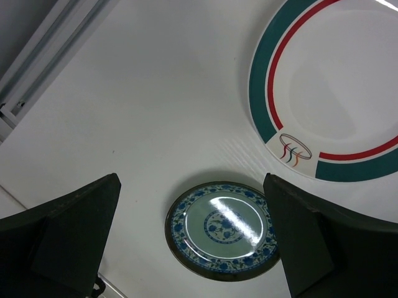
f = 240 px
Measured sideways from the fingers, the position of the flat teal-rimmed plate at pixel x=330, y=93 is 5 inches right.
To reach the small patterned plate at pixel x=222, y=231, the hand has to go right.
